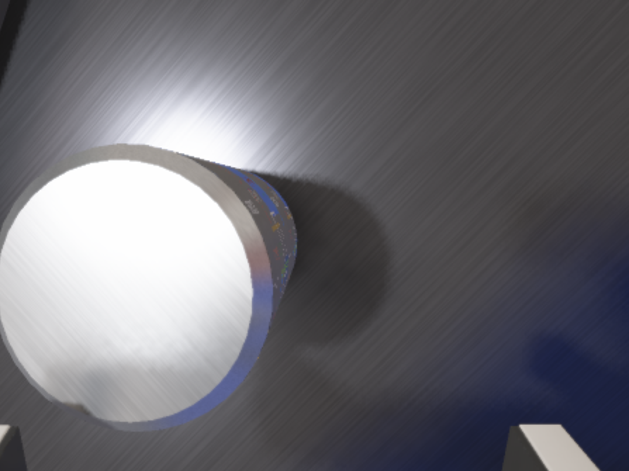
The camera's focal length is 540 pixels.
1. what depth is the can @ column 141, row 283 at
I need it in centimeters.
11.4 centimeters
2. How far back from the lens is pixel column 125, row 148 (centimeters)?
11.4 centimeters
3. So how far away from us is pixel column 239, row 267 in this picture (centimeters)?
11.3 centimeters
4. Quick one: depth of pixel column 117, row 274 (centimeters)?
11.4 centimeters
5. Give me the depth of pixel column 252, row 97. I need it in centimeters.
23.0 centimeters
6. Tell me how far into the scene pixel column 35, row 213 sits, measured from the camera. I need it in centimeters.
11.3 centimeters
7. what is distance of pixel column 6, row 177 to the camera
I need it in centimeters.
23.5 centimeters
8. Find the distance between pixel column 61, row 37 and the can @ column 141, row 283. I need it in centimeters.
17.0 centimeters
